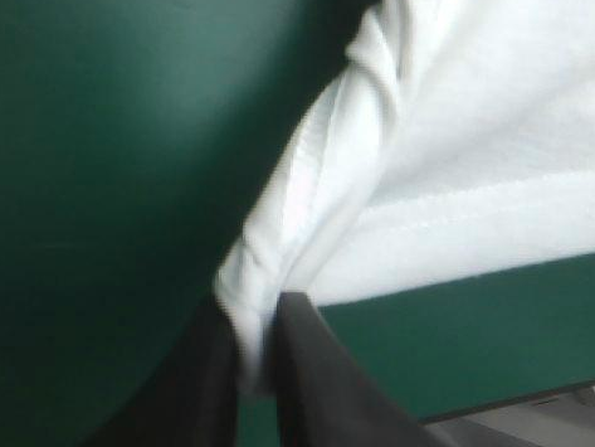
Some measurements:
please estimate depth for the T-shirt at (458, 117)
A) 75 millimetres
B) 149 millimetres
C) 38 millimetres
B
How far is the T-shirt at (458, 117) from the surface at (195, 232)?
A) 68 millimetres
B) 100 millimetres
A
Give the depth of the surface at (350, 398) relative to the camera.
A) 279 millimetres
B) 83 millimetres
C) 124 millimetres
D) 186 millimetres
B
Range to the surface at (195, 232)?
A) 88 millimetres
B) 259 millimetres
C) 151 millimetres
C
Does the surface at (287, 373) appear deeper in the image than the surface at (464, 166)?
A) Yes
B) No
B
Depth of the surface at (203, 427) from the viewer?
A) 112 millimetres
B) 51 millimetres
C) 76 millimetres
C
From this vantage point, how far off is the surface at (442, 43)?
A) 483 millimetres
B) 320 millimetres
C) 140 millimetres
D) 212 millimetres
C
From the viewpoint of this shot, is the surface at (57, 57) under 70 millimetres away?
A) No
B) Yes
A
